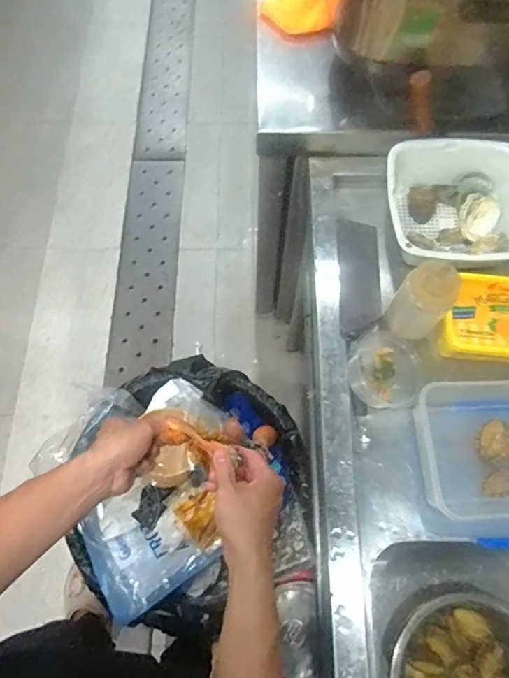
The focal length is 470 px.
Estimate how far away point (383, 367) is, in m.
0.634
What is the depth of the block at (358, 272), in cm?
73.1
